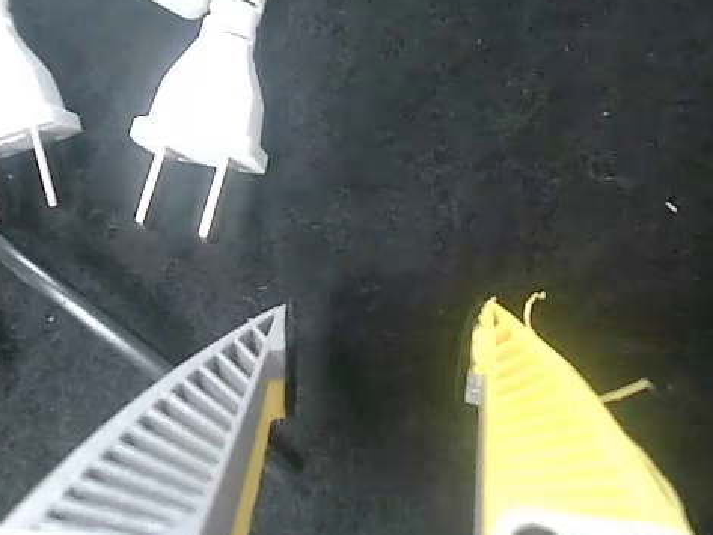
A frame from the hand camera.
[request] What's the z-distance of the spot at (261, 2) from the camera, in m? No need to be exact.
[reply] Its depth is about 0.13 meters.
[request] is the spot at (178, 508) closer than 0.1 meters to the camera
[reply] Yes.
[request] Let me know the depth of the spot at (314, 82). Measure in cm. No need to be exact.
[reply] The depth is 13 centimeters.
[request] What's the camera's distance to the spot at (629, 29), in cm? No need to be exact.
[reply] Approximately 12 centimeters.
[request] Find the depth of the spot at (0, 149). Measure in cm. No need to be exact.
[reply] Roughly 14 centimeters.
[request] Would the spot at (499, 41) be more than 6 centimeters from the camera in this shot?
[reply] Yes.
